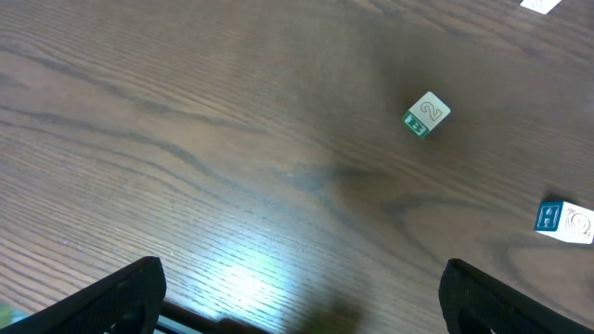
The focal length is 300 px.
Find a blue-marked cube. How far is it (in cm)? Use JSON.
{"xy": [564, 221], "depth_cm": 26.9}
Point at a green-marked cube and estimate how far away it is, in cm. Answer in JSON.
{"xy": [427, 115], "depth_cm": 29.5}
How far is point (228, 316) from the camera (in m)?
0.30
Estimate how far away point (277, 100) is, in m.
0.34
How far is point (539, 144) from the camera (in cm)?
31.3
